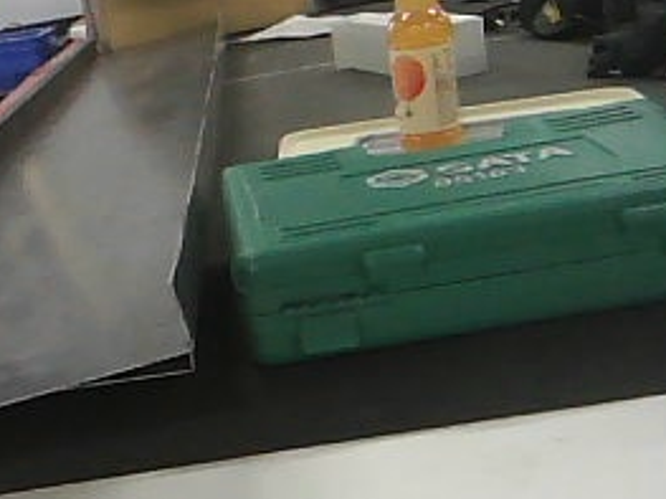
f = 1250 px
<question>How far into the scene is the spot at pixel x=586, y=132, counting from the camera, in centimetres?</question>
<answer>91.3 cm</answer>
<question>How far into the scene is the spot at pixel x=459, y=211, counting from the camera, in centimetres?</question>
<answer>76.5 cm</answer>
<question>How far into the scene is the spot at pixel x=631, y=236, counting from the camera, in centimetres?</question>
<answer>76.4 cm</answer>
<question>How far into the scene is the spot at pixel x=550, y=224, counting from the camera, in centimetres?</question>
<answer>76.0 cm</answer>
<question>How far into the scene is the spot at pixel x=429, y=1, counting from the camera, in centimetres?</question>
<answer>120.5 cm</answer>
